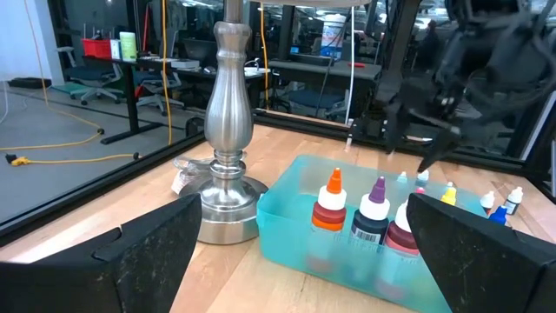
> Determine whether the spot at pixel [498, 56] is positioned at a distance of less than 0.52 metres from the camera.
Yes.
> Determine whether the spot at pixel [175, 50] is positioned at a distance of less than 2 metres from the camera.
No.
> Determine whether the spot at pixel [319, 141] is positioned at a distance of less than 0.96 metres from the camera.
Yes.
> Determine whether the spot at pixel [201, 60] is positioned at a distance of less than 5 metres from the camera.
Yes.
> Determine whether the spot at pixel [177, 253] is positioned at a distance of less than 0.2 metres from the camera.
Yes.
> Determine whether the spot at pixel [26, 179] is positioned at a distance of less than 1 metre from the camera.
No.
